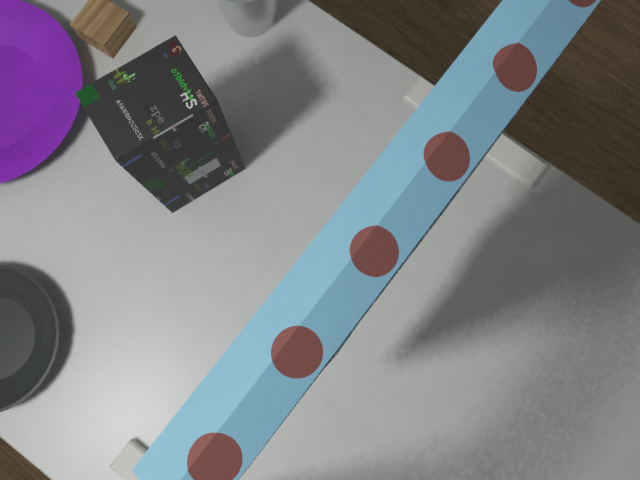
How much depth separates pixel (228, 138) from the block at (104, 26)?
(a) 6.4 in (b) 2.0 in (c) 3.6 in
(c) 3.6 in
Give the depth of pixel (402, 201) relative to the camera.
(a) 26.3 in (b) 2.9 in (c) 12.6 in (d) 6.1 in
(d) 6.1 in
Say whether the box at (164, 125) sits closer to the lens than pixel (226, 305) does.
(a) No (b) Yes
(b) Yes
Tell which is farther away: pixel (362, 231) or pixel (133, 347).
(a) pixel (133, 347) (b) pixel (362, 231)
(a) pixel (133, 347)
Which one is closer to the lens, pixel (40, 14) or pixel (145, 171), in this image?
(a) pixel (40, 14) (b) pixel (145, 171)
(b) pixel (145, 171)
Find the distance between pixel (402, 201) and the block at (104, 26).
(a) 11.6 in (b) 21.5 in
(b) 21.5 in
how far is the box at (164, 125) from pixel (133, 347) in real life
(a) 9.6 in (b) 5.4 in (c) 3.1 in
(a) 9.6 in
